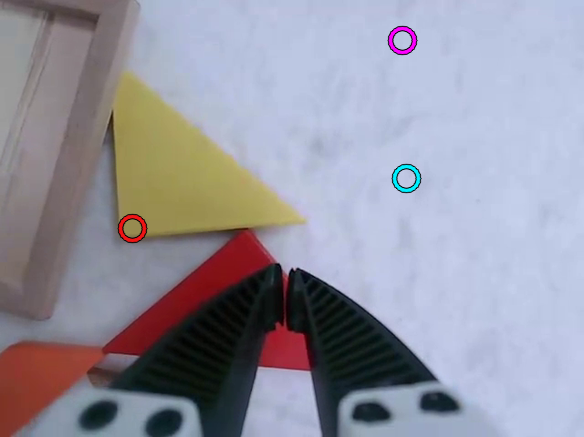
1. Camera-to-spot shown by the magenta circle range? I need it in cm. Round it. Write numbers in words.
Sixteen centimetres
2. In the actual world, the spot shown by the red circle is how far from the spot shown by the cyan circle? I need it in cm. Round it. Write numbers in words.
Eleven centimetres
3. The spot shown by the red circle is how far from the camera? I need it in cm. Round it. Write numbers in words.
Fifteen centimetres
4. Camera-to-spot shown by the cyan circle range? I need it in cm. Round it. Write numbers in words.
Sixteen centimetres
